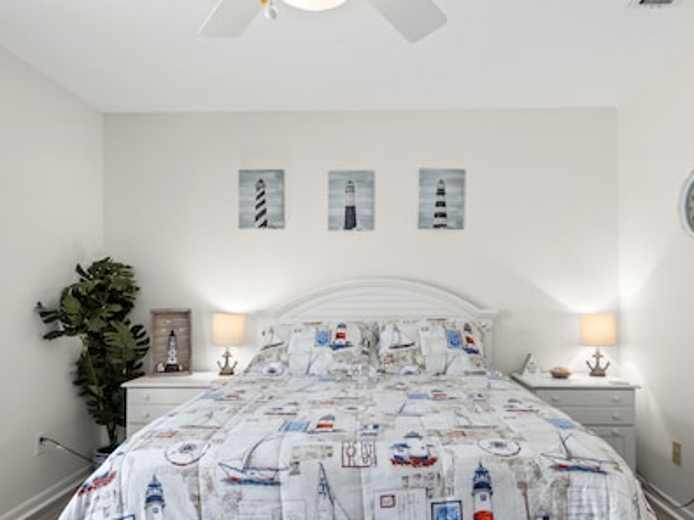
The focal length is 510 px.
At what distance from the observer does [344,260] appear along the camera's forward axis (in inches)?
152

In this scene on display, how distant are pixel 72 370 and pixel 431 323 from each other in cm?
251

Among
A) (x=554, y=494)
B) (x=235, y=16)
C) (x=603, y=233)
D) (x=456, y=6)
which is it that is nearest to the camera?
(x=554, y=494)

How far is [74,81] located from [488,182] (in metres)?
2.92

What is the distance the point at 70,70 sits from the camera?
331cm

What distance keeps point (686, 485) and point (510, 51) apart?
269cm

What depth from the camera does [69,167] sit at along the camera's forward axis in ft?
11.8

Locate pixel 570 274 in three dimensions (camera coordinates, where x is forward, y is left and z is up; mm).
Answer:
(3734, -1667, -114)

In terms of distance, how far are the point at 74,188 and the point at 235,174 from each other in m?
1.11

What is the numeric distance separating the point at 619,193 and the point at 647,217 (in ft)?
1.53

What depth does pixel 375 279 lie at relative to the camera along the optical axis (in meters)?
3.75

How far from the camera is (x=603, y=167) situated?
12.4 ft

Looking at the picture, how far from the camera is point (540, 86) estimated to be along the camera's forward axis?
3438mm

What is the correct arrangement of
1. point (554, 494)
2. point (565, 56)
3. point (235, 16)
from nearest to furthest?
point (554, 494) → point (235, 16) → point (565, 56)

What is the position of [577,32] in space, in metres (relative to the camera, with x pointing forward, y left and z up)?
(2.74, -1.22, 1.19)

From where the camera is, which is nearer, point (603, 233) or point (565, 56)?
point (565, 56)

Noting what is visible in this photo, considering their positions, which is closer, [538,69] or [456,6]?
[456,6]

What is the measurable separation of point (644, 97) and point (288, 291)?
2.81 m

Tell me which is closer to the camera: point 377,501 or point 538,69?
point 377,501

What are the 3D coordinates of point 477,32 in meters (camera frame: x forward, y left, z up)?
(2.74, -0.69, 1.18)

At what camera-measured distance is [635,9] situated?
2.53 metres

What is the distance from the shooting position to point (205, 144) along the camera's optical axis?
13.2 ft

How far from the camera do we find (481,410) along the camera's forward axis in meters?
2.19
